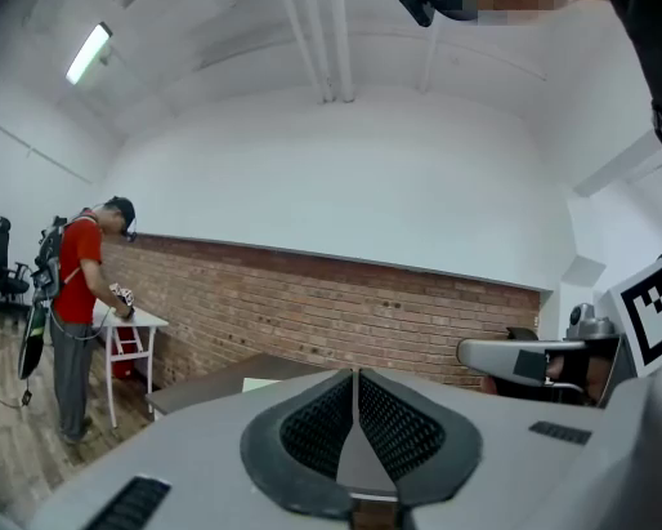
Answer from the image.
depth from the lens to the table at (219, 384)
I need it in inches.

around 25.5 inches

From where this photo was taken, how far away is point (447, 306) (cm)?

around 105.2 centimetres

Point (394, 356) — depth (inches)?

around 41.2 inches

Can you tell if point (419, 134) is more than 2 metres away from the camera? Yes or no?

no

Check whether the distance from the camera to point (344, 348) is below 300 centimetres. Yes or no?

yes

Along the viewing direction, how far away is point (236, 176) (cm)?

around 141.0 centimetres

